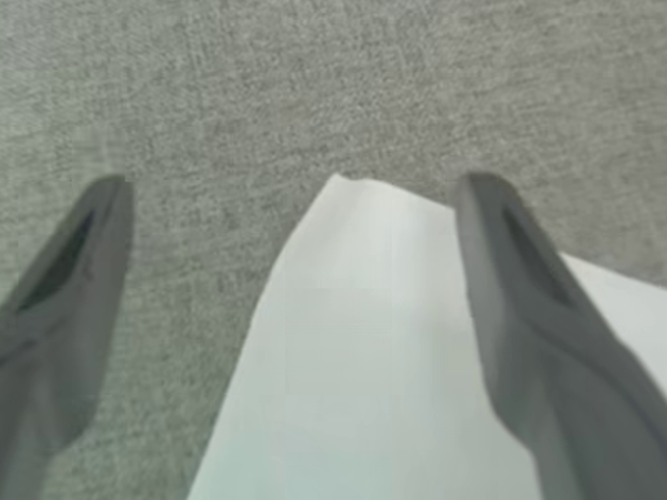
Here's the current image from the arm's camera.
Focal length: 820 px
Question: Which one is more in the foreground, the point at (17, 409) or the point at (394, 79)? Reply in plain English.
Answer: The point at (17, 409) is the nearer one.

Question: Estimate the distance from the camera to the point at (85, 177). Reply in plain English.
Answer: Estimated at 135 millimeters.

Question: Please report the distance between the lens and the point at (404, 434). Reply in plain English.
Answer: It's about 126 millimeters away.

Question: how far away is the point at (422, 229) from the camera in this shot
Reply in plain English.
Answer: About 131 millimeters.

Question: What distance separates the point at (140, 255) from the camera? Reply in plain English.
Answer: About 132 millimeters from the camera.

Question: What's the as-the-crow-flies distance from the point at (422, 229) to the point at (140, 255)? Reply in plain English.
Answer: I get 46 millimeters.

